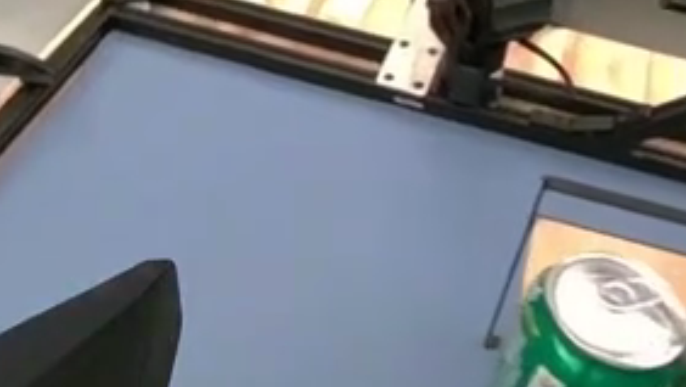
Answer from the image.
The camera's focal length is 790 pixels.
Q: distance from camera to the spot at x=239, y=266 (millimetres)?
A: 627 millimeters
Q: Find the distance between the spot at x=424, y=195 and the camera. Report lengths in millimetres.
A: 688 millimeters
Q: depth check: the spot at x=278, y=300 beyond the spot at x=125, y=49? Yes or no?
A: no
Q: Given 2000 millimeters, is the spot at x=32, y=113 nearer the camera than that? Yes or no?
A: yes
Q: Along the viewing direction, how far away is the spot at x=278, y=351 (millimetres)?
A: 585 millimeters
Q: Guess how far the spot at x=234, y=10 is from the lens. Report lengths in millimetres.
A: 801 millimeters
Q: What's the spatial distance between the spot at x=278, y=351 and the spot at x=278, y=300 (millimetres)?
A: 43 millimeters
